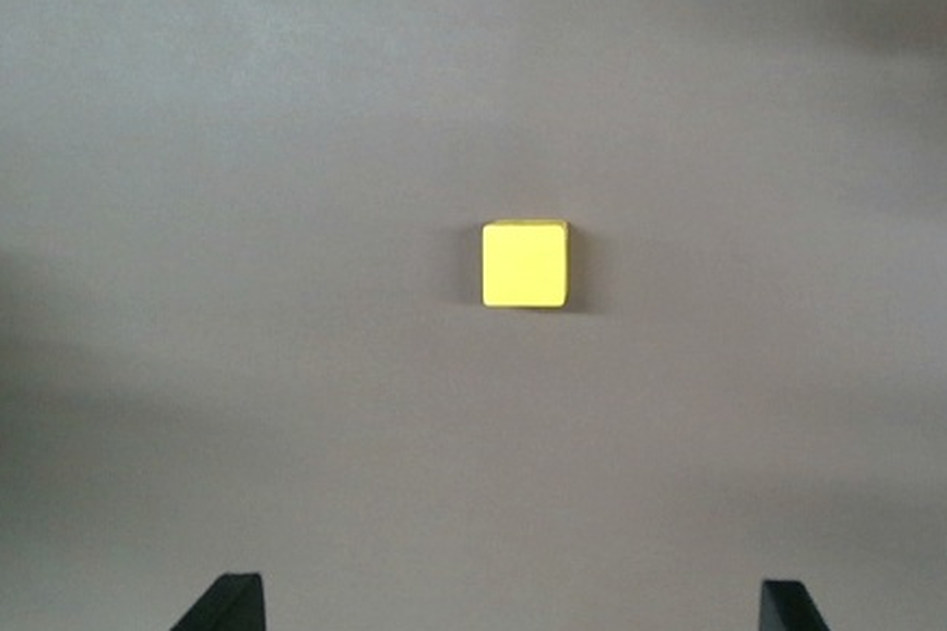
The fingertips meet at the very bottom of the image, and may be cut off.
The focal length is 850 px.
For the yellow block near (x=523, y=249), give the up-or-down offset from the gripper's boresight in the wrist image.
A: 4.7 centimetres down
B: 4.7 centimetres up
B

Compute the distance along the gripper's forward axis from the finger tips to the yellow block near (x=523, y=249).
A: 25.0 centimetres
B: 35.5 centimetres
B

